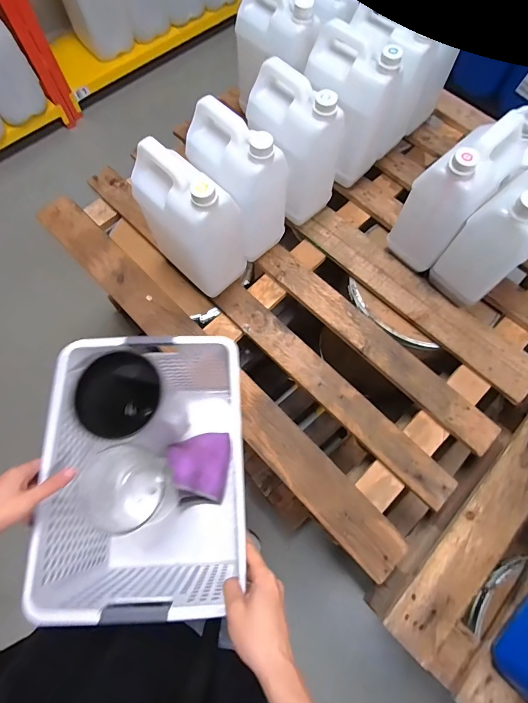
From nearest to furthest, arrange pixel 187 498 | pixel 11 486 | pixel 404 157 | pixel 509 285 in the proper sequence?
pixel 11 486
pixel 187 498
pixel 509 285
pixel 404 157

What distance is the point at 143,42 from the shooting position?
2.026 metres

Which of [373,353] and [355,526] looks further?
[373,353]

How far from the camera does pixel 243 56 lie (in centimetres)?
87.5

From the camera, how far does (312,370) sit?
2.547ft

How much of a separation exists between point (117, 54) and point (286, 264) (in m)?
1.969

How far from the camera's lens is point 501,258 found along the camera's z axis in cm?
65.7

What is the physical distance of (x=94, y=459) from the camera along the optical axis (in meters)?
0.573

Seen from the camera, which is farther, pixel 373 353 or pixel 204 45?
pixel 204 45

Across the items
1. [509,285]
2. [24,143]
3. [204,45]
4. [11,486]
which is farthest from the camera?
[204,45]

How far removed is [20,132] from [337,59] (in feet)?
5.709

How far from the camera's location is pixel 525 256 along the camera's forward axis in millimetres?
632

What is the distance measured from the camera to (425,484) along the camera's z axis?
0.706 metres

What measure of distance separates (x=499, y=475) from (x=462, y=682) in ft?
1.152

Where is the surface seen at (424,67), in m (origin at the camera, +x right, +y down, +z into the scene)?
(0.351, -0.621, 0.789)

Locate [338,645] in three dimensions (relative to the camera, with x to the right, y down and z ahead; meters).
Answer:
(0.252, 1.001, 1.228)

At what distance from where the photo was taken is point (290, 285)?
849 millimetres

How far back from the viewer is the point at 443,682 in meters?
0.601

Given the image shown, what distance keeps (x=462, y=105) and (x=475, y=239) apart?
68.8cm

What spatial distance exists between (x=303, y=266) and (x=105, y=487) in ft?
2.054

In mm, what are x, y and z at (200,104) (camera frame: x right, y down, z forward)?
(-116, -454, 665)

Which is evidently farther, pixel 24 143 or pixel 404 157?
pixel 24 143

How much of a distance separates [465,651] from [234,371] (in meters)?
0.630
